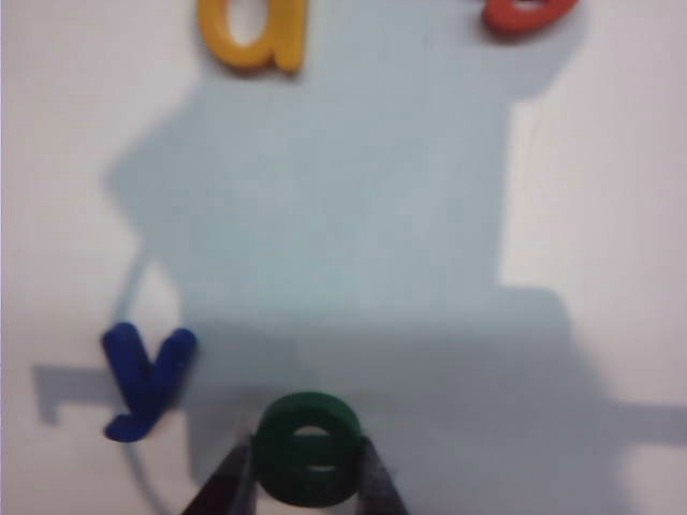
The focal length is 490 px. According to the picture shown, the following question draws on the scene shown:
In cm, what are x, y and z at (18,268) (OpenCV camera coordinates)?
(-8.6, 0.3, 12.7)

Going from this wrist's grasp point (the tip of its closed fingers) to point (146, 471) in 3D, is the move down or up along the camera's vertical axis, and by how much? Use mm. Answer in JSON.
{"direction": "down", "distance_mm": 24}

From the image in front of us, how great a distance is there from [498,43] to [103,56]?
0.088 m

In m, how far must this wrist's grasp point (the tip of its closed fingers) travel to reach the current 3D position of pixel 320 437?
0.004

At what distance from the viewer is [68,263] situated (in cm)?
12.5

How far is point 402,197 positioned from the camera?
11.3 centimetres

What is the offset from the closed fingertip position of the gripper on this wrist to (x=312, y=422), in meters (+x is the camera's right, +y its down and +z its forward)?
(0.002, -0.005, 0.000)

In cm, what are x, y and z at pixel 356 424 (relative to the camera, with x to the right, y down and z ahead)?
(0.1, 3.4, 9.7)

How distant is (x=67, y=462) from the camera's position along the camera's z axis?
0.461 ft

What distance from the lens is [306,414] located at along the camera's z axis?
9.6cm

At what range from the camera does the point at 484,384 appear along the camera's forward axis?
0.399 ft

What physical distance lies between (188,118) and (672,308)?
0.120 metres

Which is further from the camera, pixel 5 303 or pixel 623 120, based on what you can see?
pixel 5 303

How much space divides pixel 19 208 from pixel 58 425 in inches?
2.41

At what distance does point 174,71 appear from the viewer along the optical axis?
0.365 feet

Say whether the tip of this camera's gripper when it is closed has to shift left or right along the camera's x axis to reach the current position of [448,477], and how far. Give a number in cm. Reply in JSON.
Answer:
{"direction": "right", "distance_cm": 3.5}

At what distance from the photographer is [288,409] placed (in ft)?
0.314

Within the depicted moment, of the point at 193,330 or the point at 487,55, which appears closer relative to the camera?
the point at 487,55

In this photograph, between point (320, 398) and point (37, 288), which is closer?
point (320, 398)

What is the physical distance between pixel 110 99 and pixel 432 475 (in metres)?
0.123

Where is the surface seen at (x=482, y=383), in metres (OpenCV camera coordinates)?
(0.033, 0.032, 0.121)

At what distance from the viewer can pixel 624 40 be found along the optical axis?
10.1 centimetres

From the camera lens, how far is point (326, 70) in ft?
0.354

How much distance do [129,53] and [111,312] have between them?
6.4 centimetres

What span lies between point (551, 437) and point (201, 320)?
0.306 ft
